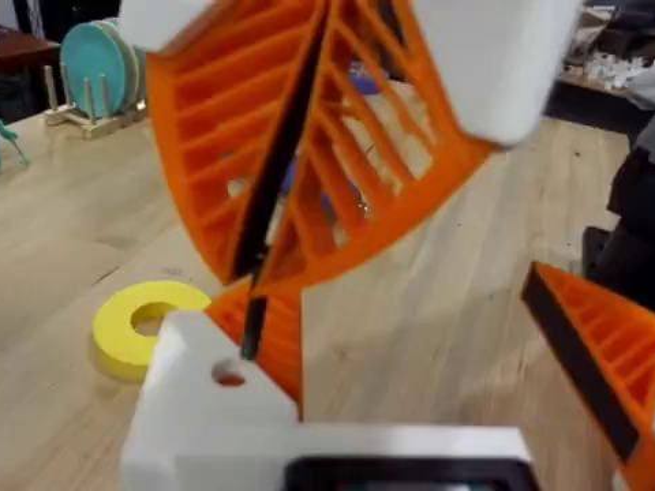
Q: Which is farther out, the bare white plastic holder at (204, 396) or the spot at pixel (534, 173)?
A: It's the spot at pixel (534, 173).
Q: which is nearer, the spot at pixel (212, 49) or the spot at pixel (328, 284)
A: It's the spot at pixel (212, 49).
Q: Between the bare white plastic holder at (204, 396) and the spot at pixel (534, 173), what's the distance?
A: That's roughly 65.5 centimeters.
